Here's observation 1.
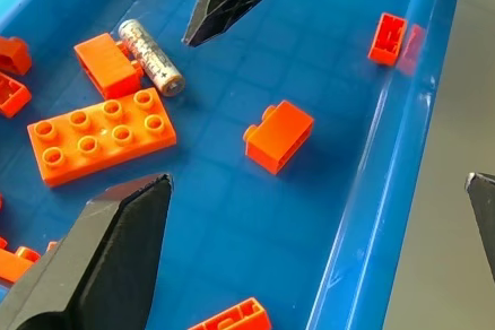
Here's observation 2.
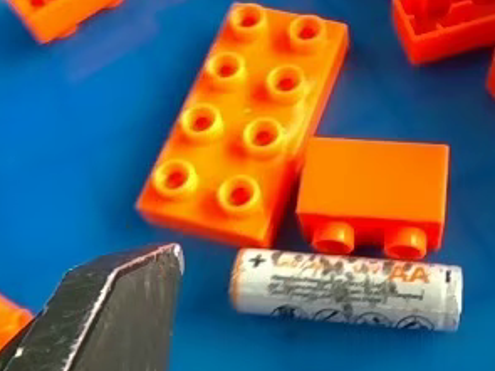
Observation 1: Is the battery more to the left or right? Left.
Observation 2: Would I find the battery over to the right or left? Right.
